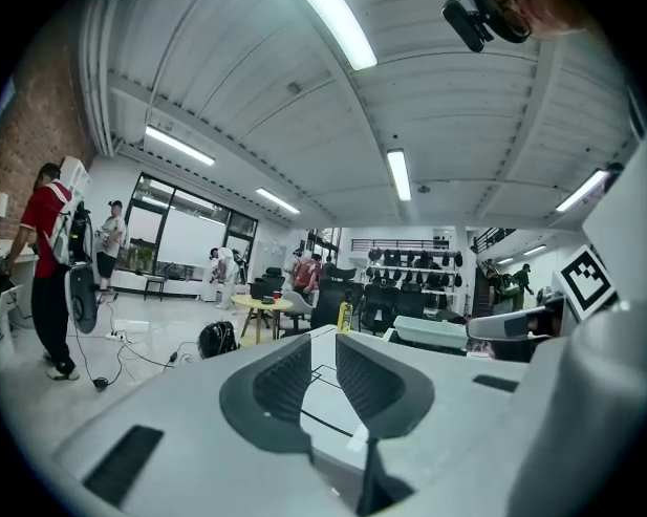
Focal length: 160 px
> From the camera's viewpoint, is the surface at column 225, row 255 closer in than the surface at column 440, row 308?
No
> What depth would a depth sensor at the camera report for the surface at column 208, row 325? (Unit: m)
~1.22 m
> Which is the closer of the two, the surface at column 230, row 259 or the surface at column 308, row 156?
The surface at column 308, row 156
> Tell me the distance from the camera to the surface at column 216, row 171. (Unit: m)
~2.66 m
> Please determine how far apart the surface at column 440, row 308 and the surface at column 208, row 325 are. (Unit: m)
~3.48 m
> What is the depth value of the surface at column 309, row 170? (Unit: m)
~2.56 m
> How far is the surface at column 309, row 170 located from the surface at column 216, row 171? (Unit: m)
~2.00 m
